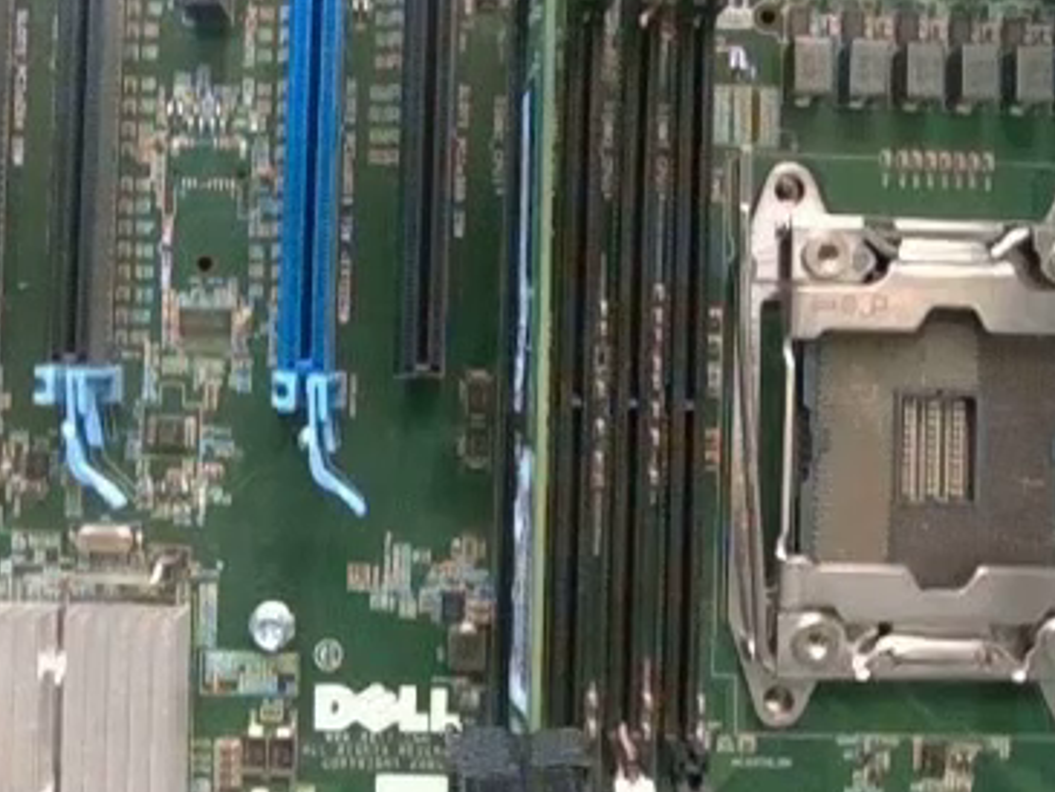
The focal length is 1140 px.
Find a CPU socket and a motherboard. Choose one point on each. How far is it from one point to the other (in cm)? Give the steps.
CPU socket: pixel (935, 388), depth ≈ 21.2 cm
Motherboard: pixel (614, 198), depth ≈ 21.1 cm
Gap across the image ≈ 7.0 cm
Depth gap = 21.2 - 21.1 = 0.1 cm
Distance = sqrt(gap across the image^2 + depth gap^2) = sqrt(7.0^2 + 0.1^2) = 7.0 cm
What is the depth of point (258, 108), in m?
0.212
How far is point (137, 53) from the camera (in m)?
0.211
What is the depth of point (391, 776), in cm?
21.0
